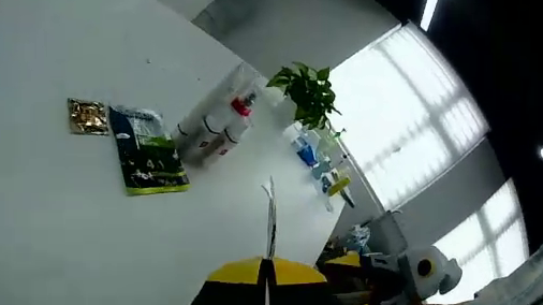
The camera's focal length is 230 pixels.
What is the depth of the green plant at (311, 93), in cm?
122.4
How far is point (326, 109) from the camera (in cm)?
116.5
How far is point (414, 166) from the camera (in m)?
2.129
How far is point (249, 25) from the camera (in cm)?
280.6
